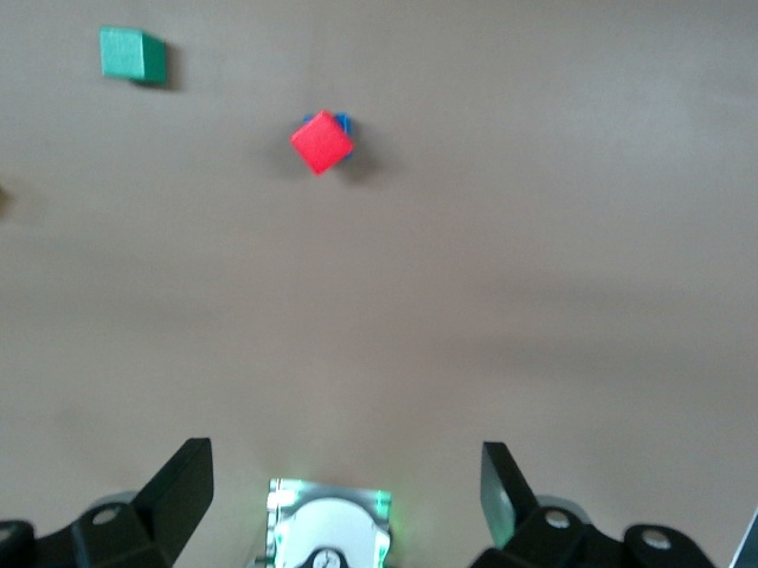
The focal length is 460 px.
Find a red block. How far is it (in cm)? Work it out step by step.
Location: (322, 142)
Edge pixels: (306, 123), (337, 161)
Size in the image = sqrt((337 - 306)^2 + (161 - 123)^2) = 49 px
Real size: about 4.9 cm
Depth = focal length * real size / size in the image = 460 * 4.9 / 49 = 46.0 cm
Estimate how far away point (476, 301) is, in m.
0.630
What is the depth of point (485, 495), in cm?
14.0
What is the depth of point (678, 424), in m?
0.676
